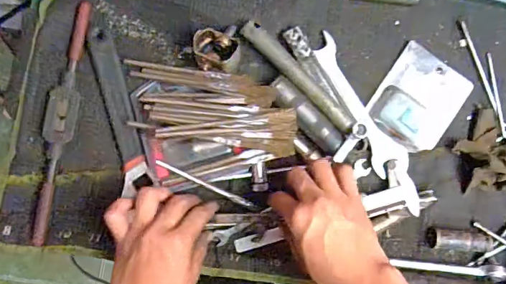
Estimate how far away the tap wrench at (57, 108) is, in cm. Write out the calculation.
Edge pixels: (84, 0), (35, 246)
Actual size across the line of sight ≈ 28.3 cm
Apparent size = √((84 − 35)² + (246 − 0)²) = 251 px
Focal length ≈ 420 px
Distance = focal length × actual size ÷ apparent size = 420 × 28.3 ÷ 251 = 47.4 cm
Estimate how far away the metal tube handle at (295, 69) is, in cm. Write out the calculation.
Edge pixels: (244, 23), (352, 127)
Actual size across the line of sight ≈ 17.9 cm
Apparent size = √((352 − 244)² + (127 − 23)²) = 150 px
Distance = focal length × actual size ÷ apparent size = 420 × 17.9 ÷ 150 = 50.1 cm
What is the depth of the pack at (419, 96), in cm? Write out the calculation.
Edge pixels: (443, 61), (392, 137)
Actual size across the line of sight ≈ 11.6 cm
Apparent size = √((443 − 392)² + (137 − 61)²) = 92 px
Distance = focal length × actual size ÷ apparent size = 420 × 11.6 ÷ 92 = 53.0 cm
